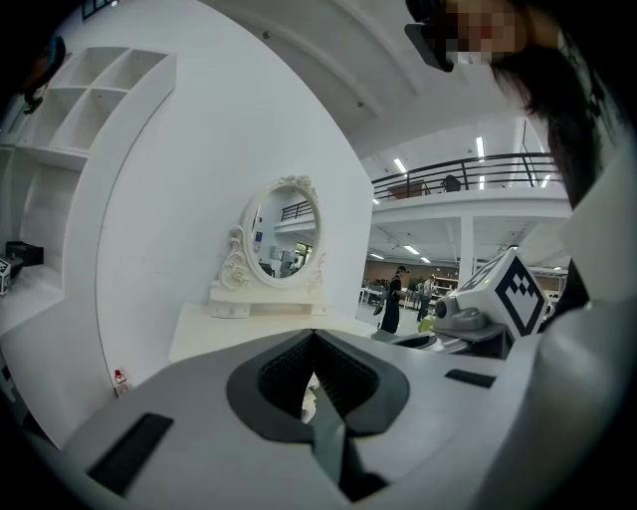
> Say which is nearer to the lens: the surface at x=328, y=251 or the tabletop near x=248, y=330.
The tabletop near x=248, y=330.
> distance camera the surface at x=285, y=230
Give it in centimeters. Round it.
91 centimeters.
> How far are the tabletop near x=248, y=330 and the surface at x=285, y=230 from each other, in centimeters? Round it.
60 centimeters.
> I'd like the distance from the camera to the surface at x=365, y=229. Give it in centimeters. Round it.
144 centimeters.
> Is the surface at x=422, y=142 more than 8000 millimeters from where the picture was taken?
No.
